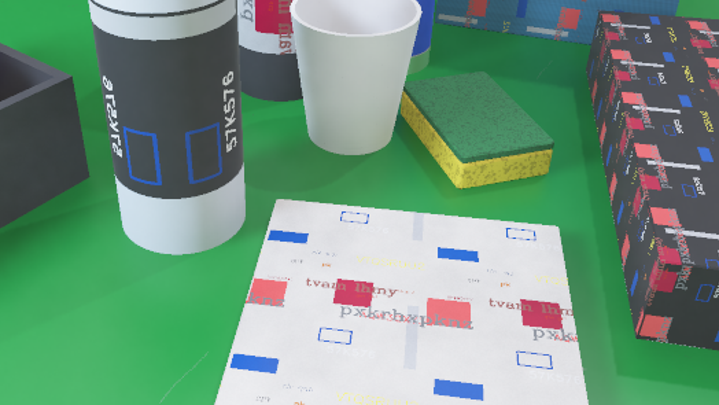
estimated 3D distance, the spot at pixel (494, 40) to the cup at (353, 65): 24.4 centimeters
depth at the cup at (353, 65): 50.3 centimeters
3D distance between the spot at pixel (712, 315) and the spot at pixel (384, 4): 28.1 centimeters
d(the spot at pixel (362, 319), the spot at pixel (273, 294)): 4.9 centimeters
depth to the spot at pixel (384, 4): 55.5 centimeters
deeper object, the spot at pixel (334, 18) vs the spot at pixel (362, 319): the spot at pixel (334, 18)
